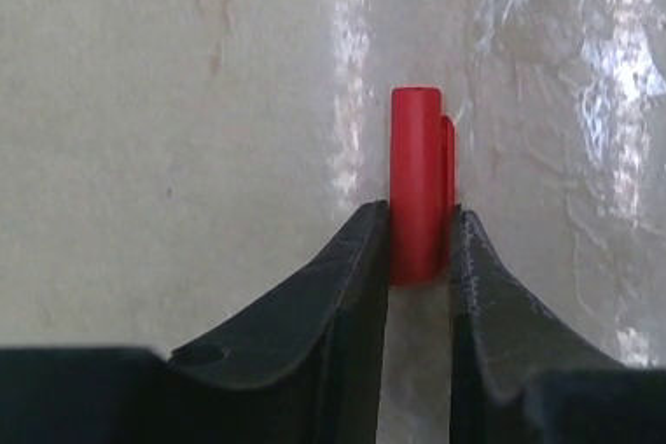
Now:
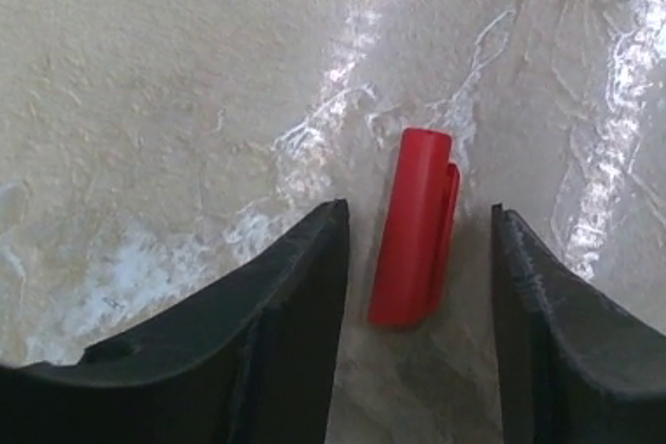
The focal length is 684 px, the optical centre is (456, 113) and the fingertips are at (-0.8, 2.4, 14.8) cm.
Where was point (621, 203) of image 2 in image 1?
[639, 255]
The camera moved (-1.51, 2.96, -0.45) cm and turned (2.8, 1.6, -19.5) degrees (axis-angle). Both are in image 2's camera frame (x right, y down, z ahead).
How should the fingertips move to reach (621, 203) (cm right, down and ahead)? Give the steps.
Same point in image 1: (639, 255)
Lens distortion: small
Corrected for the turn = (639, 255) rotated by (-2.8, -1.6, 19.5) degrees = (558, 339)
Parallax in y = 339 - 203 = 136 px
Pixels from centre = 339 - 113 = 226 px
Depth = (focal length * move down - pixels from centre * move ahead) / parallax = (684 * 2.96 - 226 * (-0.45)) / 136 = (2024.64 - (-101.7)) / 136 = 2126.34 / 136 = 15.6 cm
Right of the camera = (x - centre x) * depth / focal length = (621 - 456) * 15.6 / 684 = 3.8 cm
Down from the camera = (y - centre y) * depth / focal length = (203 - 113) * 15.6 / 684 = 2.1 cm
Offset = (right, down, depth) - fingertips = (3.8, 2.1, 15.6) - (-0.8, 2.4, 14.8) = (4.6, -0.3, 0.8) cm
Is that point where the fingertips would close? maybe
